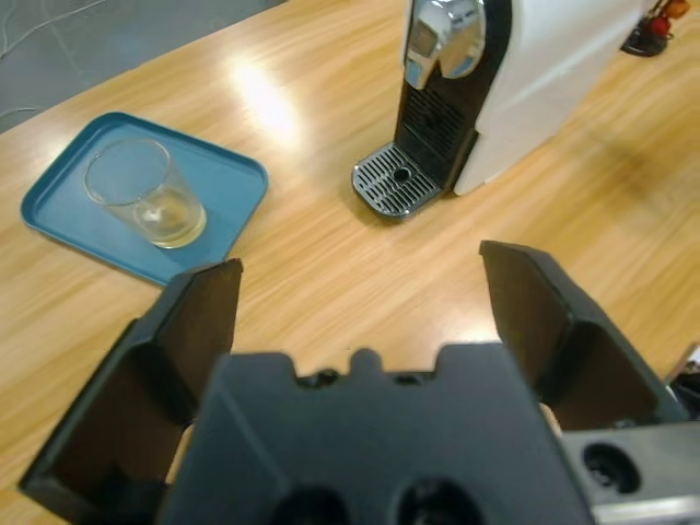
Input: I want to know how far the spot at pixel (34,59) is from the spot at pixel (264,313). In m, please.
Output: 2.175 metres
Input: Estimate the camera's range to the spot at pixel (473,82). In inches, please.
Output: 9.3 inches
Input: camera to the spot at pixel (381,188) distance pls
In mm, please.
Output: 345 millimetres
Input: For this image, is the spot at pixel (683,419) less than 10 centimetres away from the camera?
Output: yes
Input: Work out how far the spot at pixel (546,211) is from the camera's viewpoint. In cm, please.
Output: 36.8 centimetres
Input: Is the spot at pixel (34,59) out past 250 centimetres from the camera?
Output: no
